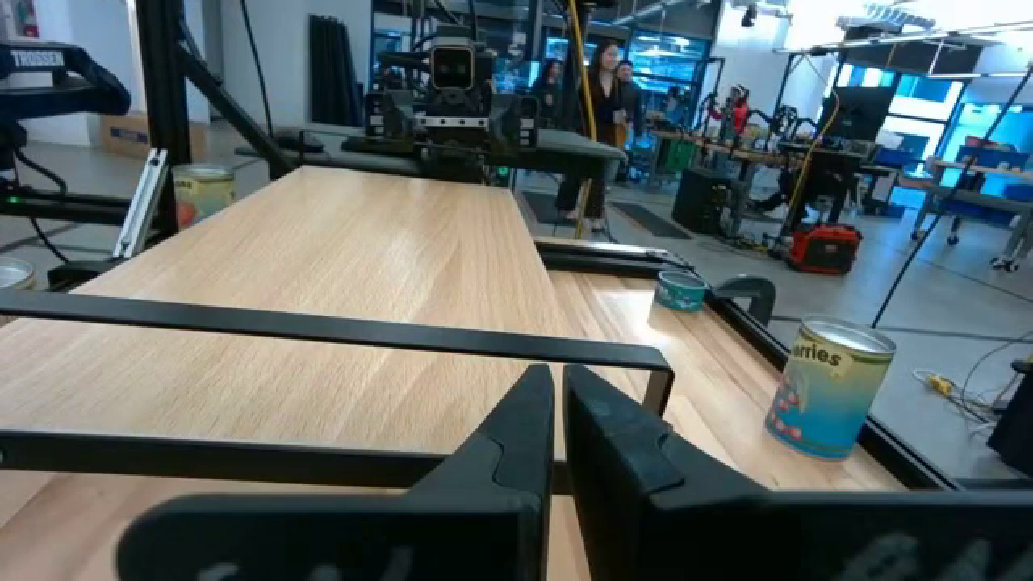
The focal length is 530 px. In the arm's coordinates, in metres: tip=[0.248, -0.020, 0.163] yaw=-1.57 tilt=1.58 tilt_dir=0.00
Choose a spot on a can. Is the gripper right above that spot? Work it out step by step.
Can: at (841, 355)
Going straight down, the gripper lands at: (533, 523)
Error right in the image ≈ 0.250 m
Error up in the image ≈ 0.254 m
Image right, in the arm's axes = (cos(yaw), sin(yaw)) = (cos(-1.57), sin(-1.57)) = (0.001, -1.000)
Image up, in the arm's axes = (-sin(yaw), cos(yaw)) = (1.000, 0.001)
Move = error right * image right + error up * image up = 0.250 * (0.001, -1.000) + 0.254 * (1.000, 0.001) = (0.254, -0.250) m
New position = tip + move = (0.248, -0.020) + (0.254, -0.250) = (0.502, -0.270) m
Length of the move = sqrt(0.254^2 + (-0.250)^2) = 0.356 m
Lined up (within 0.02 m)? 0.356 >= 0.02, so no
